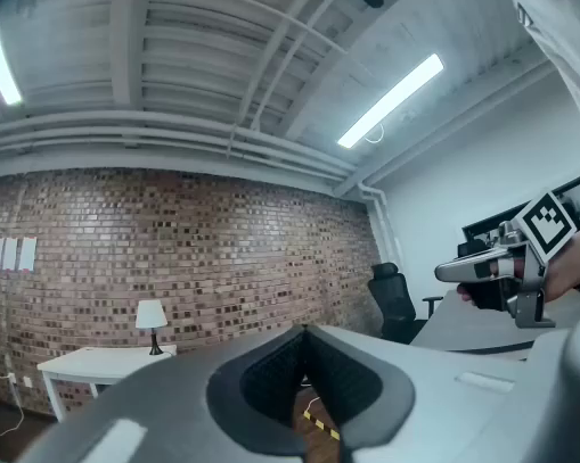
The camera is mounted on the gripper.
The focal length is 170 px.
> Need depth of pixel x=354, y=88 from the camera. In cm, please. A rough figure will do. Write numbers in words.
One hundred fifty-three centimetres.
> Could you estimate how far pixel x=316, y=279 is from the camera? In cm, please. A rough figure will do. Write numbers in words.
One hundred ninety-four centimetres.
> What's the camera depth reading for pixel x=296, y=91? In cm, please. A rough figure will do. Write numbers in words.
One hundred fifty-six centimetres.
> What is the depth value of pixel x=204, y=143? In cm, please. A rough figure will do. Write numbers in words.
One hundred sixty-three centimetres.
